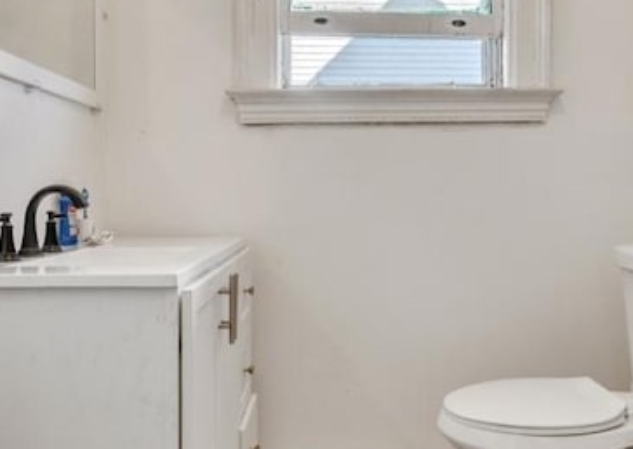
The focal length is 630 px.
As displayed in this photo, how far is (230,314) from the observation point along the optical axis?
145 cm

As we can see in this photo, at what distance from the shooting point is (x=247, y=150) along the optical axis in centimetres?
202

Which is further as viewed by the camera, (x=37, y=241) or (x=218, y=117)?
(x=218, y=117)

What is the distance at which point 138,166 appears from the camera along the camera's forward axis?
2.02m

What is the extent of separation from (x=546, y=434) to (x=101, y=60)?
5.41 feet

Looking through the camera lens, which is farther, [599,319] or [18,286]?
[599,319]

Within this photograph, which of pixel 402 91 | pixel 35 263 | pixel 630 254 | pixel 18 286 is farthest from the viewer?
pixel 402 91

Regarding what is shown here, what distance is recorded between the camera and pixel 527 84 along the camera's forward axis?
2.01 meters

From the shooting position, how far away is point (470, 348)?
2002mm

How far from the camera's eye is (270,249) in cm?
201

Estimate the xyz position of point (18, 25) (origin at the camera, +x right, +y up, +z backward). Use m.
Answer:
(-0.67, 0.45, -1.46)

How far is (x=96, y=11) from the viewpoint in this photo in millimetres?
1933

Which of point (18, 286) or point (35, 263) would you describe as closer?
point (18, 286)

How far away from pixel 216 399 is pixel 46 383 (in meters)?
0.39

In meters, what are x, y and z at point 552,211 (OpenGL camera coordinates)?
(0.76, 0.04, -2.01)

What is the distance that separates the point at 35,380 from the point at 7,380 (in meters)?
0.04

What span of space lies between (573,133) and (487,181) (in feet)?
1.04

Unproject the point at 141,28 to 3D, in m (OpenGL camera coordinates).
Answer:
(-0.55, 0.62, -2.03)

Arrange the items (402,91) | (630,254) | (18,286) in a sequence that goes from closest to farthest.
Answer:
(18,286) → (630,254) → (402,91)

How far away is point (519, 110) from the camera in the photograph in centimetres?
199

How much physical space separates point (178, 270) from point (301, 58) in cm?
122

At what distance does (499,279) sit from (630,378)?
1.74 feet

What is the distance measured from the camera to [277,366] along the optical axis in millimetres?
2004
